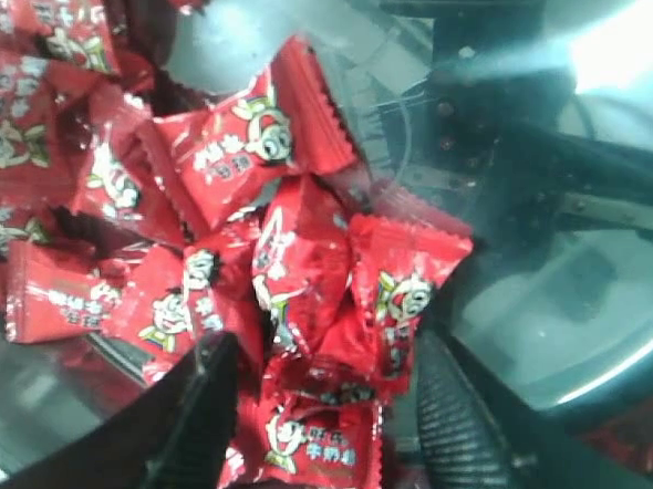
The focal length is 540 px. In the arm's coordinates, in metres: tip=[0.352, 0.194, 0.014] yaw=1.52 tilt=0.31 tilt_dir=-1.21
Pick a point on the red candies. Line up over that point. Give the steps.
Red candies: pixel (280, 259)
Spot straight below the gripper: (330, 367)
Error right in the picture ≈ -0.013 m
Error up in the picture ≈ 0.024 m
Picture right, in the arm's axes = (cos(yaw), sin(yaw)) = (cos(1.52), sin(1.52)) = (0.051, 0.999)
Picture up, in the arm's axes = (-sin(yaw), cos(yaw)) = (-0.999, 0.051)
Move = error right · picture right + error up · picture up = -0.013 · (0.051, 0.999) + 0.024 · (-0.999, 0.051) = (-0.025, -0.012) m
New position = tip + move = (0.352, 0.194) + (-0.025, -0.012) = (0.327, 0.182) m
Length of the move = √((-0.025)² + (-0.012)²) = 0.028 m
Already lined up (within 0.02 m)? 0.028 ≥ 0.02, so no
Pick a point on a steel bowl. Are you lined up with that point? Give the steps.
Steel bowl: pixel (534, 310)
Spot straight below the gripper: (330, 367)
Error right in the picture ≈ 0.042 m
Error up in the picture ≈ 0.008 m
Picture right, in the arm's axes = (cos(yaw), sin(yaw)) = (cos(1.52), sin(1.52)) = (0.051, 0.999)
Picture up, in the arm's axes = (-sin(yaw), cos(yaw)) = (-0.999, 0.051)
Move = error right · picture right + error up · picture up = 0.042 · (0.051, 0.999) + 0.008 · (-0.999, 0.051) = (-0.006, 0.042) m
New position = tip + move = (0.352, 0.194) + (-0.006, 0.042) = (0.346, 0.236) m
Length of the move = √((-0.006)² + 0.042²) = 0.042 m
Lined up (within 0.02 m)? 0.042 ≥ 0.02, so no
